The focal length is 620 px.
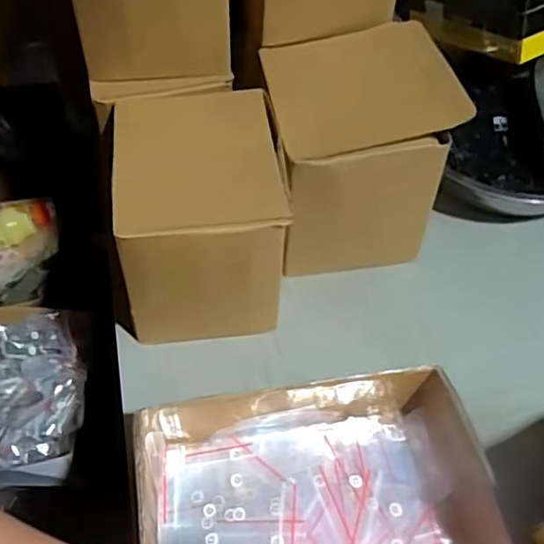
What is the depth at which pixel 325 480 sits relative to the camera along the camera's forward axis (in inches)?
20.08

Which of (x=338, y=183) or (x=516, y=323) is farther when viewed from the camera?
(x=516, y=323)

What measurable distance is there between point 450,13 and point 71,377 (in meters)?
0.64

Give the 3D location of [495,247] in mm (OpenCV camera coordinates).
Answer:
(233, -27, 697)

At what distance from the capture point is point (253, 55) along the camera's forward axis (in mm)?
633

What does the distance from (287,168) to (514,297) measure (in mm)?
280

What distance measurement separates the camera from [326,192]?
1.827 feet

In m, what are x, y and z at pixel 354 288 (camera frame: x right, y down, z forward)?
(0.080, 0.016, 0.645)

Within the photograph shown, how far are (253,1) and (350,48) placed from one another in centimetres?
10.6

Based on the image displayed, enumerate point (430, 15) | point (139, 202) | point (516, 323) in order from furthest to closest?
point (430, 15) > point (516, 323) > point (139, 202)

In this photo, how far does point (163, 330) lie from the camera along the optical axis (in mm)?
580

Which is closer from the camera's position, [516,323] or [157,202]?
[157,202]

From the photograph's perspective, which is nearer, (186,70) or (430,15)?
(186,70)

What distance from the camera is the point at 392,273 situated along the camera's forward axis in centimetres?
65.7

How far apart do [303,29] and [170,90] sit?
0.15m

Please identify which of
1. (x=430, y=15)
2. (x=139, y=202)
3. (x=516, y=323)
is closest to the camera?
(x=139, y=202)

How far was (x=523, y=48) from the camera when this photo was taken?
0.67m

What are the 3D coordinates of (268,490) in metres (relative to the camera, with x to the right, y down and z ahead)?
(-0.005, 0.173, 0.500)

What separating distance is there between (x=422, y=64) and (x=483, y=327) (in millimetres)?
258

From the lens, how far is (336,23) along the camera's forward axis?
2.031 feet

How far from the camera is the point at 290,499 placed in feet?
1.62

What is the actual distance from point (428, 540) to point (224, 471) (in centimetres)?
16.2

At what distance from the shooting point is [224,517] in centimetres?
48.9
